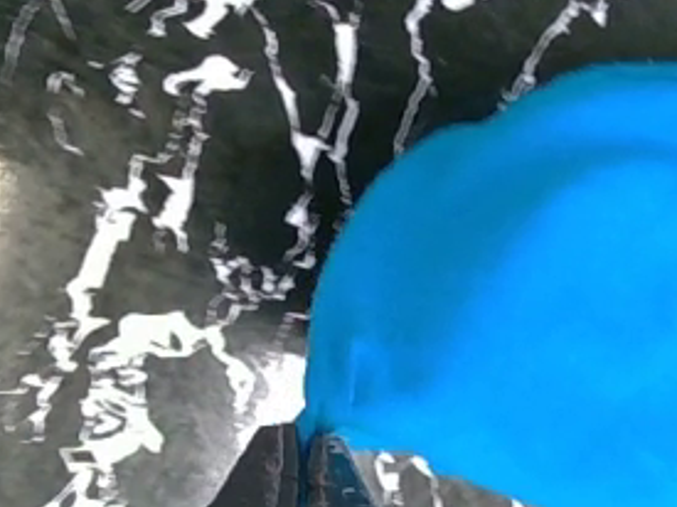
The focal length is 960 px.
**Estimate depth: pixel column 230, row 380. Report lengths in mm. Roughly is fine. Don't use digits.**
Two hundred ninety-one millimetres

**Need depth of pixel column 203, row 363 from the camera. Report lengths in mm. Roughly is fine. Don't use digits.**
Two hundred eighty-nine millimetres

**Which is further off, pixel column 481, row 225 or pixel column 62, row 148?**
Pixel column 62, row 148

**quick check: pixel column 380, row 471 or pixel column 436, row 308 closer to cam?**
Pixel column 436, row 308

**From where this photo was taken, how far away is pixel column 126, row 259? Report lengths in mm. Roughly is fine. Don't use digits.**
Two hundred eighty-two millimetres

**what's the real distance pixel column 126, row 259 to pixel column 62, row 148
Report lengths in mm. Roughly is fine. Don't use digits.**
Thirty-six millimetres

